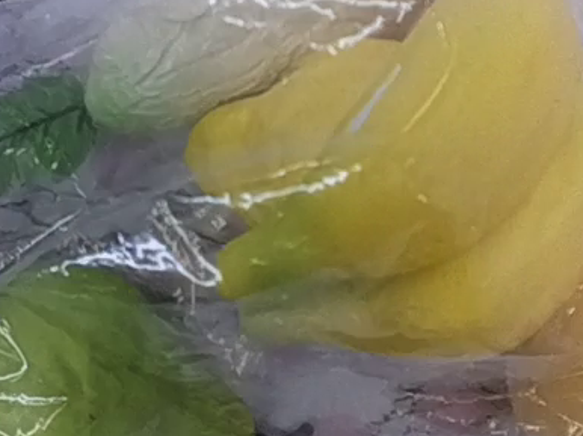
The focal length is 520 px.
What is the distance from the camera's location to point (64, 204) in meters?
0.18

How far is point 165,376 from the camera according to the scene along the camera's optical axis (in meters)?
0.15

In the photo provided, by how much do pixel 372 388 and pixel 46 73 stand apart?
0.574 feet

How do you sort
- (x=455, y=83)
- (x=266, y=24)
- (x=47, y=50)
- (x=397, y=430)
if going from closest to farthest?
(x=455, y=83)
(x=266, y=24)
(x=397, y=430)
(x=47, y=50)

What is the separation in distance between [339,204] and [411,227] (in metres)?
0.01

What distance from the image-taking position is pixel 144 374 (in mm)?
141

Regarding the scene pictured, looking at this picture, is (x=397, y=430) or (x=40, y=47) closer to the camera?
(x=397, y=430)

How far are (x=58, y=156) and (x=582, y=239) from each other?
14.4 cm

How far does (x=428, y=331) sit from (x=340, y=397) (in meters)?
0.08

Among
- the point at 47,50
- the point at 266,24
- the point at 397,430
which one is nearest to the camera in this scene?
the point at 266,24

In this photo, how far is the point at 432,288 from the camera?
94 mm

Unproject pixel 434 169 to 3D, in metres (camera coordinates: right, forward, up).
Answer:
(0.024, 0.086, 0.008)

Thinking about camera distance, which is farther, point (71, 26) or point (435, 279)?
point (71, 26)

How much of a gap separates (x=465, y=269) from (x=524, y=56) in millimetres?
40

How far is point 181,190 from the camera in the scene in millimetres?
175

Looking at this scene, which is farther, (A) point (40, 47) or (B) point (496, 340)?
(A) point (40, 47)

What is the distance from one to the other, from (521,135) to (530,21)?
2.2 cm

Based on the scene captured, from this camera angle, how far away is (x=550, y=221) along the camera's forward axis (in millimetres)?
89

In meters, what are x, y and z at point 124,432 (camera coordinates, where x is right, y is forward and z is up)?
(-0.045, 0.129, -0.059)

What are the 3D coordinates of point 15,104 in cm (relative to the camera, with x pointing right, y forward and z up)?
(-9.1, 15.3, 3.8)

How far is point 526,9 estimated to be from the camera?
86mm

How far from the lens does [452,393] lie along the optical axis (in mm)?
165

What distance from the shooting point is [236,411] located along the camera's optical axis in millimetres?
159
